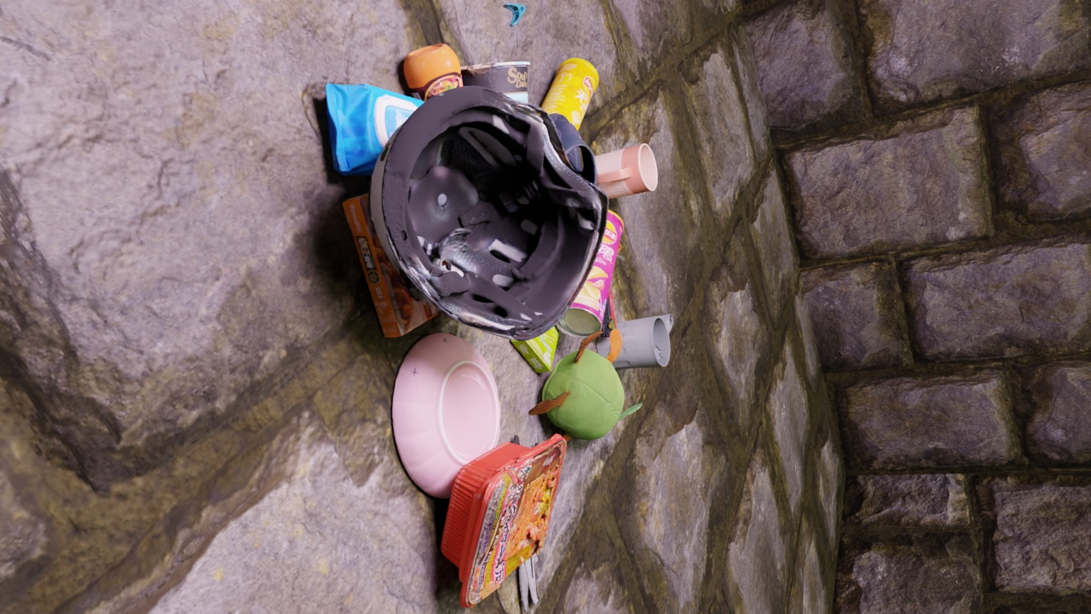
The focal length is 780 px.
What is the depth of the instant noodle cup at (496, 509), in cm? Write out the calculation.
Opposite edges: (510, 442), (472, 606)
Physical size across the view ≈ 19.4 cm
Size in the image = √((510 − 472)² + (606 − 442)²) = 168 px
Distance from the camera = focal length × physical size ÷ size in the image = 780 × 19.4 ÷ 168 = 90.1 cm
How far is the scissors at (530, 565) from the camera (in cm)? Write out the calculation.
Opposite edges: (518, 436), (525, 613)
Physical size across the view ≈ 23.8 cm
Size in the image = √((525 − 518)² + (613 − 436)²) = 177 px
Distance from the camera = focal length × physical size ÷ size in the image = 780 × 23.8 ÷ 177 = 104.9 cm
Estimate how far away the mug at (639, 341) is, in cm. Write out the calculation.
Opposite edges: (595, 345), (670, 345)
Physical size across the view ≈ 12.9 cm
Size in the image = 670 − 595 = 75 px
Distance from the camera = focal length × physical size ÷ size in the image = 780 × 12.9 ÷ 75 = 134.2 cm
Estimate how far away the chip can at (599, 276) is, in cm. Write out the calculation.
Opposite edges: (620, 217), (569, 335)
Physical size across the view ≈ 19.4 cm
Size in the image = √((620 − 569)² + (335 − 217)²) = 129 px
Distance from the camera = focal length × physical size ÷ size in the image = 780 × 19.4 ÷ 129 = 117.3 cm
